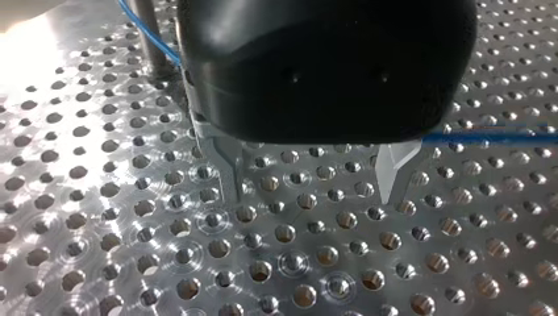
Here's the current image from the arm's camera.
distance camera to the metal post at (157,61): 230 mm.
